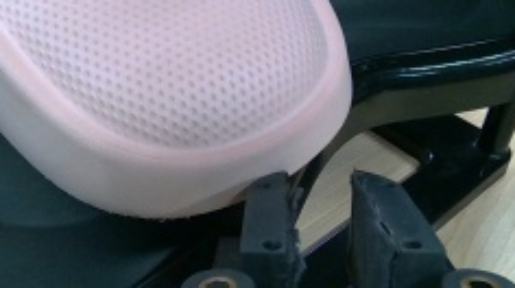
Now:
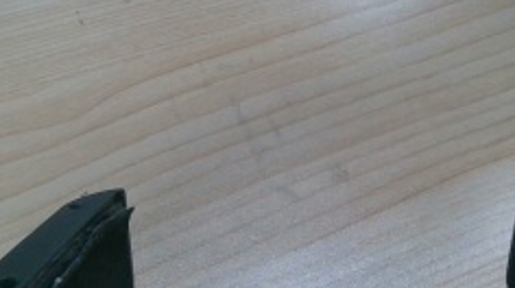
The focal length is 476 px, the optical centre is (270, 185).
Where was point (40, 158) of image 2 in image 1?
out of view
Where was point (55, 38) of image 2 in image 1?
out of view
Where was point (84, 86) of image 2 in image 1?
out of view
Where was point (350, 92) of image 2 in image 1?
out of view
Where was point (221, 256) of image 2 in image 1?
out of view
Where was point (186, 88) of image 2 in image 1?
out of view
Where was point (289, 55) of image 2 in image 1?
out of view
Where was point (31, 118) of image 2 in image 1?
out of view
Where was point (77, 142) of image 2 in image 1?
out of view
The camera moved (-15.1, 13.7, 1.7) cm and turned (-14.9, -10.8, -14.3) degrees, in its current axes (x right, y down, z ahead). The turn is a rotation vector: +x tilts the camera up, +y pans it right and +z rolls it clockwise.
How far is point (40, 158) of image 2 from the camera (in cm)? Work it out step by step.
Match in image 1: out of view, so can't triangulate
Estimated depth ~ 15.0 cm
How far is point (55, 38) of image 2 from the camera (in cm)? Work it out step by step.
Match in image 1: out of view, so can't triangulate
Estimated depth ~ 17.6 cm
